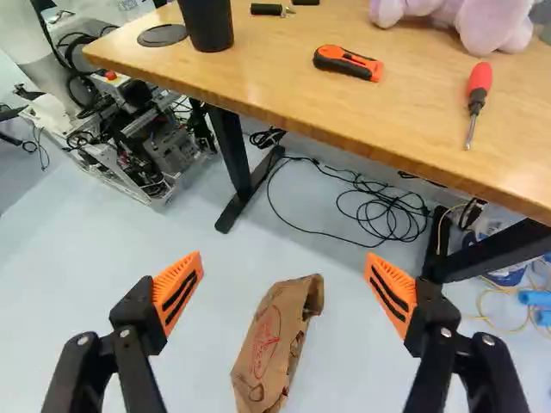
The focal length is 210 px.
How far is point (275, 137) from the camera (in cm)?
66.2
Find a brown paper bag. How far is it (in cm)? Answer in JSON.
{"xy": [271, 348], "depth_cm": 52.2}
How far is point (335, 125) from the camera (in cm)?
24.4
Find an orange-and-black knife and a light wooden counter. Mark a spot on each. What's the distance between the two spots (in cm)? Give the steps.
Orange-and-black knife: pixel (349, 64), depth ≈ 28.8 cm
Light wooden counter: pixel (257, 70), depth ≈ 30.0 cm
Offset across the image ≈ 13.2 cm
Depth offset = 30.0 - 28.8 = 1.2 cm
Straight-line distance = sqrt(offset across the image^2 + depth offset^2) = sqrt(13.2^2 + 1.2^2) = 13.3 cm
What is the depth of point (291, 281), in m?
0.613
